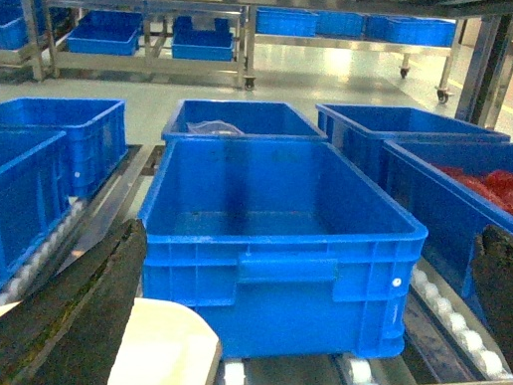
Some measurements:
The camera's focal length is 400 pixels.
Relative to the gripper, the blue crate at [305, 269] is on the right.
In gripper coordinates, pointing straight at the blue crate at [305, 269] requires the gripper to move down.
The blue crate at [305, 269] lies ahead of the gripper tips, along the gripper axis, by 8.6 in.
